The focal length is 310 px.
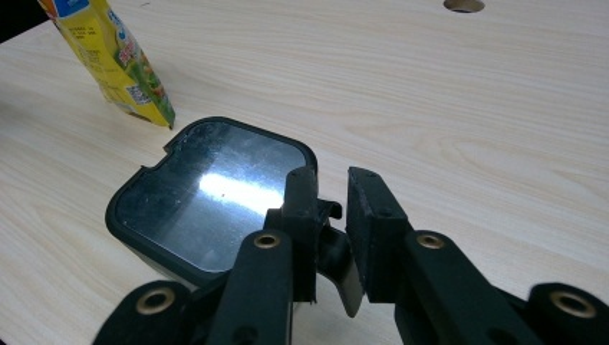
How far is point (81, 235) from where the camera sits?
22.1 cm

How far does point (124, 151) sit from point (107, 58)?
7.9 cm

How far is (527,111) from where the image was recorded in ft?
0.88

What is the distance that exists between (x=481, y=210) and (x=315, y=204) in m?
0.18

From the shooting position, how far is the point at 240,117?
28.9cm

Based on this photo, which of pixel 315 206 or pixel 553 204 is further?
pixel 553 204

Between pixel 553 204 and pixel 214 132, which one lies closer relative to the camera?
pixel 214 132

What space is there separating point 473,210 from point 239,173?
166 millimetres

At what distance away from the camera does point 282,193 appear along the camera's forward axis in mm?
104

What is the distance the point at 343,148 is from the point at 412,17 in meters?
0.24

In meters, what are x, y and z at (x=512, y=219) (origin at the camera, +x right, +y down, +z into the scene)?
(0.138, 0.030, 0.205)

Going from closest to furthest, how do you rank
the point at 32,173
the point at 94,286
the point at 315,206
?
the point at 315,206 < the point at 94,286 < the point at 32,173

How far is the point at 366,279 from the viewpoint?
0.254ft

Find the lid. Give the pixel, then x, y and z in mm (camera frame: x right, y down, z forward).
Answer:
(208,190), at (-38, 7, 125)

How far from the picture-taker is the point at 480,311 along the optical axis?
49mm

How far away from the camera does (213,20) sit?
16.38 inches

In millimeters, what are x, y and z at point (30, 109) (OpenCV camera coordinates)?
(-283, -66, 321)

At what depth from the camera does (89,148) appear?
0.28 metres
